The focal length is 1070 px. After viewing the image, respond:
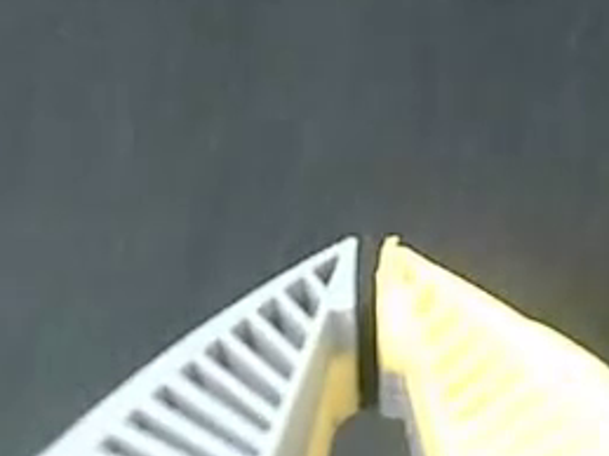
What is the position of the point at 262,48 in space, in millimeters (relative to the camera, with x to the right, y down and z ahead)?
(-8, -35, 209)

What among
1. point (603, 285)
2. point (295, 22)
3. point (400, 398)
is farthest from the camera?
point (295, 22)

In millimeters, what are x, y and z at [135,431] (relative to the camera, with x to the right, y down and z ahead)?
(-15, 18, 99)

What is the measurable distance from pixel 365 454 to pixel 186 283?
0.044 m

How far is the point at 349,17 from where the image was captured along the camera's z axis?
210 millimetres

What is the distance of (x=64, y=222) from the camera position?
20.2 cm

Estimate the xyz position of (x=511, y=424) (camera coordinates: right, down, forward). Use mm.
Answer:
(19, 18, 99)

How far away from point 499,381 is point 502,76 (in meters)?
0.108

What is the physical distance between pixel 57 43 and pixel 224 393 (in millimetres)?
128

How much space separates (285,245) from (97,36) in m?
0.059

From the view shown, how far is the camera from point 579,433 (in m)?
0.095

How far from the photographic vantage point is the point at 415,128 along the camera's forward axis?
0.658 ft

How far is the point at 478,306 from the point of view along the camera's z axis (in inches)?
4.57

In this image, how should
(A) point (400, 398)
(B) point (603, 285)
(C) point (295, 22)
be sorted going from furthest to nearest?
(C) point (295, 22) → (B) point (603, 285) → (A) point (400, 398)

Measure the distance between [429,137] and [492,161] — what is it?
1.3 cm

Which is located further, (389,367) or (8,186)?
(8,186)

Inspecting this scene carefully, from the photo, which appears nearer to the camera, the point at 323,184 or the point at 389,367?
the point at 389,367

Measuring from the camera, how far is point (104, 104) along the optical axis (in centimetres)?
20.9

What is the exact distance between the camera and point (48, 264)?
7.87 inches

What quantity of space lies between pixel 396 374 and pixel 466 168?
0.285 feet

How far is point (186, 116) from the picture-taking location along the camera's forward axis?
20.7cm

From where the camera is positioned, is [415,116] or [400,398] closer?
[400,398]

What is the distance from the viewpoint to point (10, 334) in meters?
0.196
